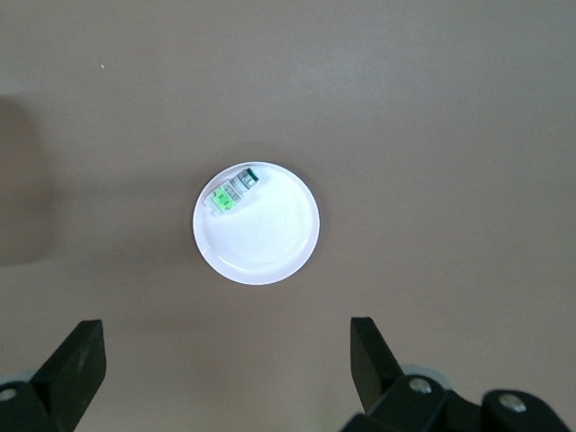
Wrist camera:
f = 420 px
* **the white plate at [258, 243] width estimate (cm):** 18.4
